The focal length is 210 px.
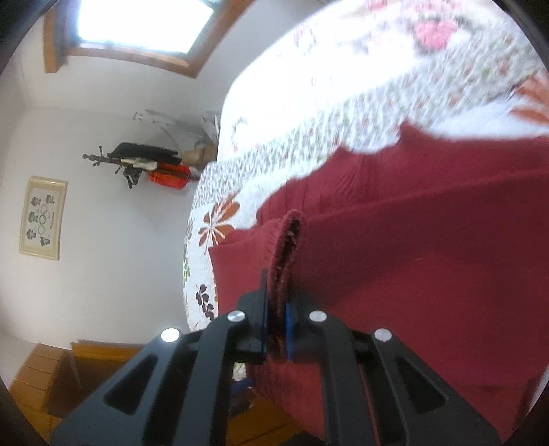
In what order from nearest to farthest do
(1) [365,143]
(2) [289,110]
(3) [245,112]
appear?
(1) [365,143] → (2) [289,110] → (3) [245,112]

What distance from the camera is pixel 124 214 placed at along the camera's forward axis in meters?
1.811

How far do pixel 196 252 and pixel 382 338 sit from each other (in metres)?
0.521

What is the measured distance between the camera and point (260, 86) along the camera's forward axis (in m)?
0.892

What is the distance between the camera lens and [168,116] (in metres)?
1.954

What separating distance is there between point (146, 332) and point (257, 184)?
8.056 ft

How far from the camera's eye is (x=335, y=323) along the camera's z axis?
0.077 meters

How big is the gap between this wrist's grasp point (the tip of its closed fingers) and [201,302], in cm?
43.0

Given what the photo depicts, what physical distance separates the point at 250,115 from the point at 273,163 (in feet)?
2.205

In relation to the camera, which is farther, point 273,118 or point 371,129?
point 273,118

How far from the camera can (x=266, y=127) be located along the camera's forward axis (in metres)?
0.805

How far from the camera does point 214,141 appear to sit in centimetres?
234.2

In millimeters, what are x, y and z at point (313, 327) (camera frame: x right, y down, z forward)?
(14, 42, 75)

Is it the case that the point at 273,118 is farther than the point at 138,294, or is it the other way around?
the point at 138,294

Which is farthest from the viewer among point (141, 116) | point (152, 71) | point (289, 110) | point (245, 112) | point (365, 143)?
point (141, 116)

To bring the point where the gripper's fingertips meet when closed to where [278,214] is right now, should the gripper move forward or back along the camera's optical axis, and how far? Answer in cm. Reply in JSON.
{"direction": "forward", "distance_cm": 15.7}

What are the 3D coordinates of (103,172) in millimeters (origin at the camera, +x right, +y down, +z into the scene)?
(-1872, -541, 1624)

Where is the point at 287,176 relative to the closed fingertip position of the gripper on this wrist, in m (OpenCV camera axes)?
(0.017, -0.118, 0.231)

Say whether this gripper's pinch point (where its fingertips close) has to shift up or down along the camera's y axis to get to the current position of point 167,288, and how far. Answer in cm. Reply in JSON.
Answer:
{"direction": "down", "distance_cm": 71.6}

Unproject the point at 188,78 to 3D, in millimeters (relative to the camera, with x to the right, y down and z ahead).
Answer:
(-838, -1367, 1505)

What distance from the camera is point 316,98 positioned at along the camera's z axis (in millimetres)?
582

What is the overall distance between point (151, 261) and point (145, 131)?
1513 mm

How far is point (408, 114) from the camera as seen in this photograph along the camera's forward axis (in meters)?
0.243

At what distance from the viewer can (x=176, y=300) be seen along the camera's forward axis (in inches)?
83.74

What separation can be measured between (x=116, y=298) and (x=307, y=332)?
2.492 meters

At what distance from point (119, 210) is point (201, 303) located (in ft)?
6.584

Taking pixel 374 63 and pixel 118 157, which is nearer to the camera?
pixel 374 63
